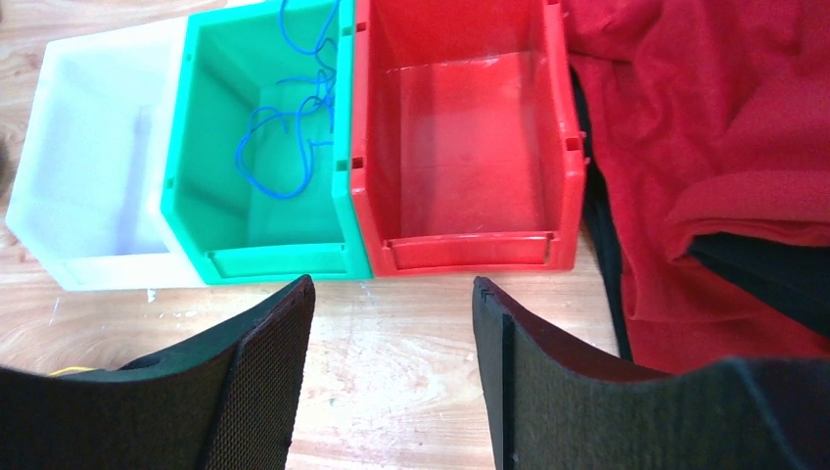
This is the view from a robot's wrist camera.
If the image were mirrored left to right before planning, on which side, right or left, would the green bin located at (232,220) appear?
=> right
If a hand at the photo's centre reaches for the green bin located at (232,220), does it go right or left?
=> left
